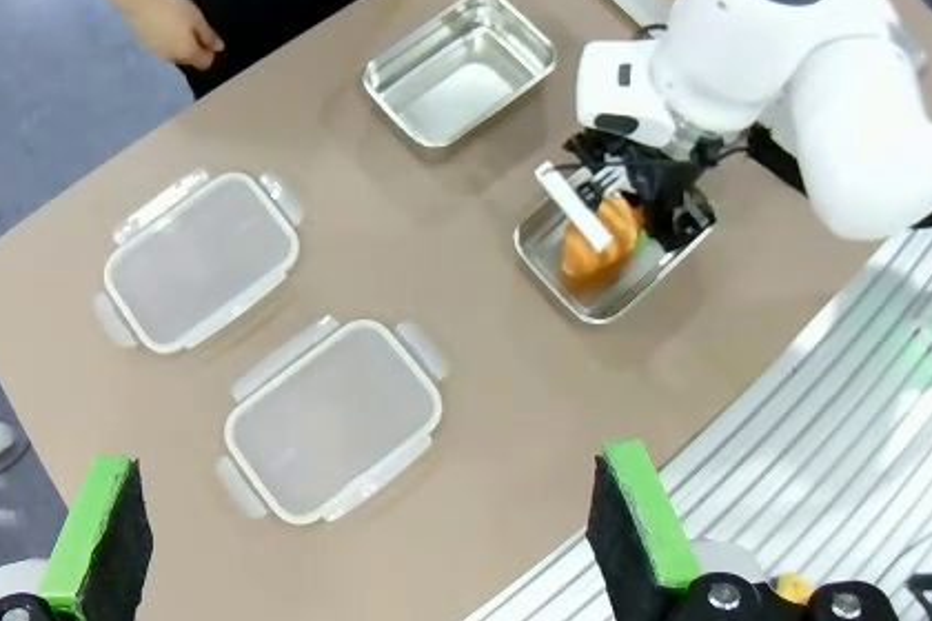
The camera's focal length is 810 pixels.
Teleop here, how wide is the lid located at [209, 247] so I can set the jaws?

I'd estimate 210 millimeters.

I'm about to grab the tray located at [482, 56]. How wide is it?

Roughly 117 millimeters.

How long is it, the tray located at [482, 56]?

Looks like 181 millimeters.

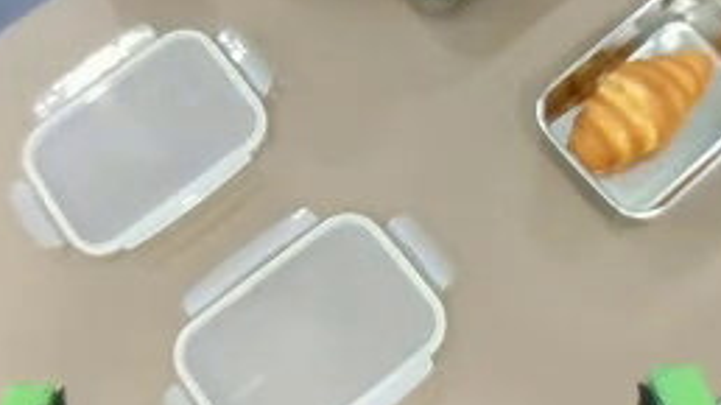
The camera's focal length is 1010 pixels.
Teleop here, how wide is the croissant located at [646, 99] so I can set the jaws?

I'd estimate 68 millimeters.

